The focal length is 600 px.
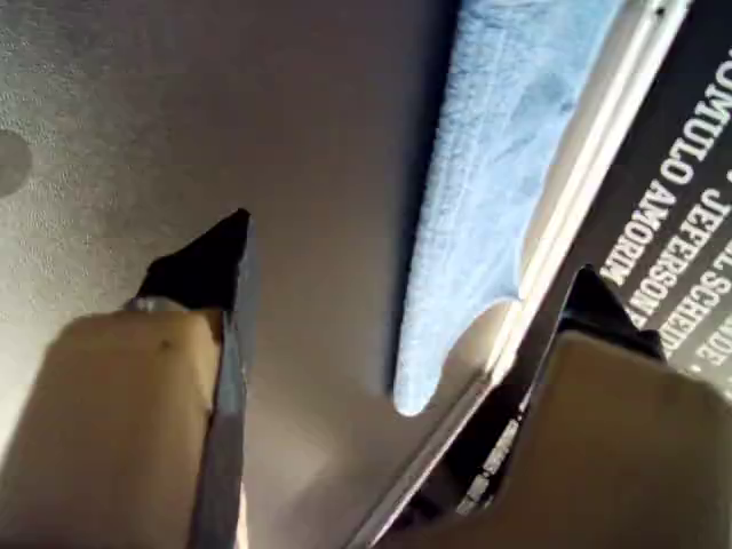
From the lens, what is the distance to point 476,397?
795 millimetres

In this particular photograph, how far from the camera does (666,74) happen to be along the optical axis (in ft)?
1.660
